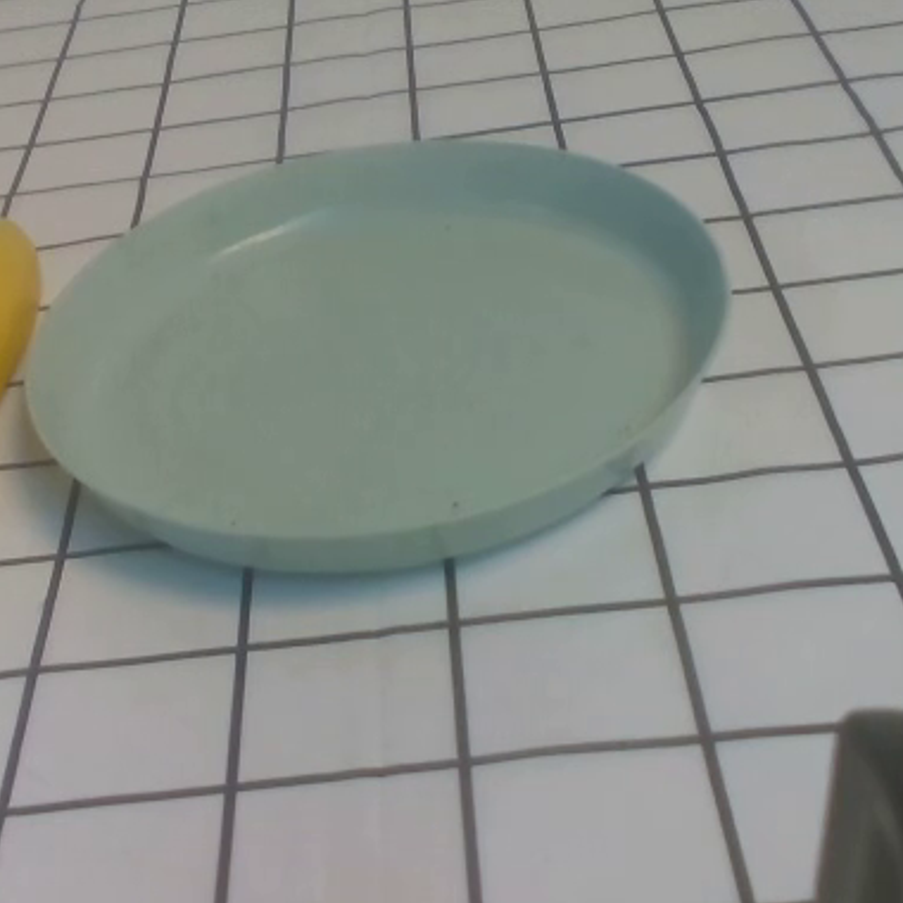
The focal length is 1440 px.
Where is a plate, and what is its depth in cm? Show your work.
Location: (388, 357)
Opposite edges: (33, 416), (725, 300)
Size in pixels = √((725 − 33)² + (416 − 300)²) = 702 px
Physical size ≈ 18.4 cm
Distance = focal length × physical size ÷ size in pixels = 1440 × 18.4 ÷ 702 = 37.7 cm
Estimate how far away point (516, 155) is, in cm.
45.1
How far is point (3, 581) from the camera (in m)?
0.353
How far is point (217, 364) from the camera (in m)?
0.408
